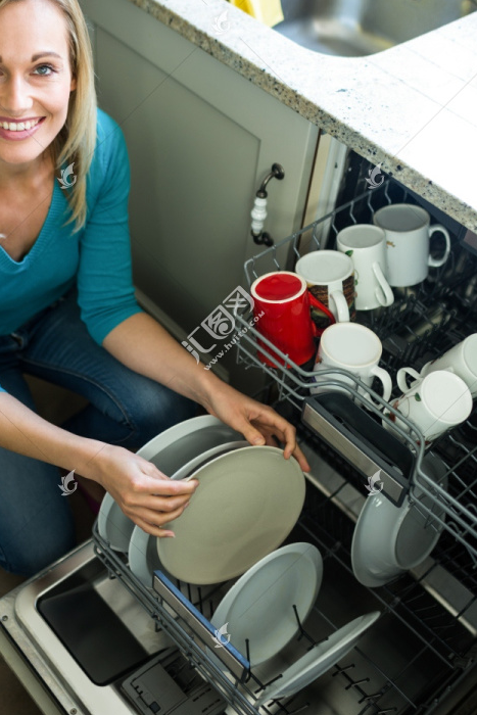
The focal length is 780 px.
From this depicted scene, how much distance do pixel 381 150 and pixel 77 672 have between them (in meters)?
0.75

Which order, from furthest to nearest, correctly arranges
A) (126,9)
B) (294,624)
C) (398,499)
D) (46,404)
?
(46,404), (126,9), (294,624), (398,499)

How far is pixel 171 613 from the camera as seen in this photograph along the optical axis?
97 centimetres

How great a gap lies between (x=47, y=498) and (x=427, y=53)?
0.91 meters

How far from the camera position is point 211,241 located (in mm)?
1426

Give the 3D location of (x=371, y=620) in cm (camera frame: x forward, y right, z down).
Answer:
(91, 15, 30)

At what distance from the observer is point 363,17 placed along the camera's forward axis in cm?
155

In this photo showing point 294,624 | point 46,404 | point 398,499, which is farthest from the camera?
point 46,404

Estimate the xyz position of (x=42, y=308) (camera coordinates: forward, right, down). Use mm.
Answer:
(1391, -351, -87)

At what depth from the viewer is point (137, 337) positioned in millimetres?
1293

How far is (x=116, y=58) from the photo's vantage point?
1388mm

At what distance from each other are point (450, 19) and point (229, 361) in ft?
2.49

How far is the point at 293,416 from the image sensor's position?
122 cm

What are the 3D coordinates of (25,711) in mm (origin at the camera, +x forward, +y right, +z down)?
(1257, -339, 561)

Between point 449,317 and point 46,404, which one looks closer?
point 449,317

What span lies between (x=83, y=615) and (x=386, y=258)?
635 millimetres

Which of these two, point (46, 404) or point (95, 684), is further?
point (46, 404)

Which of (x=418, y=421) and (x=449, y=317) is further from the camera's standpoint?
(x=449, y=317)

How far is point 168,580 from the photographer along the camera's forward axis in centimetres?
87

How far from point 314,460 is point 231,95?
1.88ft

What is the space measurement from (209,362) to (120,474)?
0.58 meters

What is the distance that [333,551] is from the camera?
3.64 feet

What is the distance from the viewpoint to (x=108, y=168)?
123 centimetres
